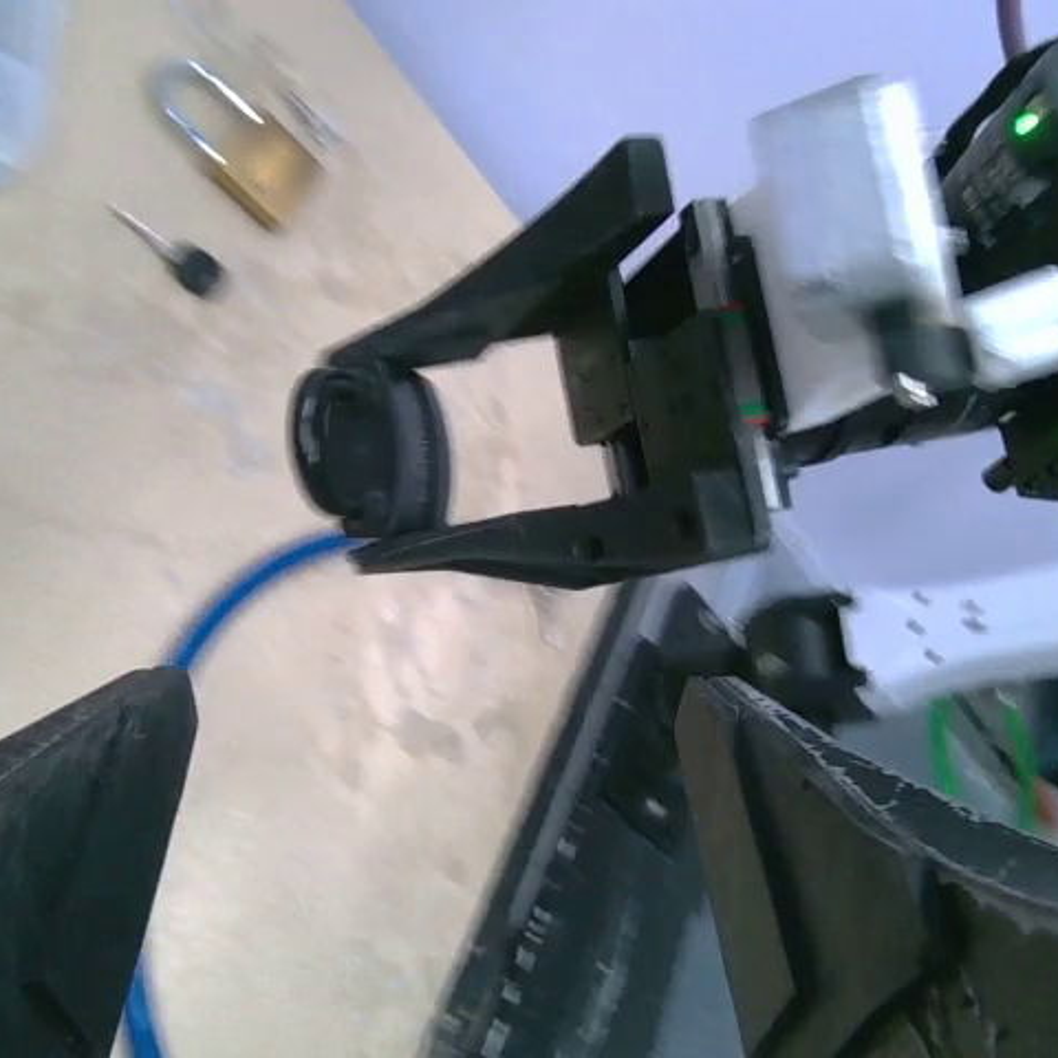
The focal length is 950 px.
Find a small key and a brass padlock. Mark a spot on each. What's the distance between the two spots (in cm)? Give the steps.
Small key: at (192, 265), depth ≈ 49.8 cm
Brass padlock: at (265, 166), depth ≈ 54.5 cm
Offset in the image plane ≈ 7.5 cm
Depth offset = 54.5 − 49.8 = 4.7 cm
Distance = √(offset in the image plane² + depth offset²) = √(7.5² + 4.7²) = 8.9 cm
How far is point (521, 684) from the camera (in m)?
0.576
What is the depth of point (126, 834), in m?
0.118
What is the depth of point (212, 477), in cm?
47.3
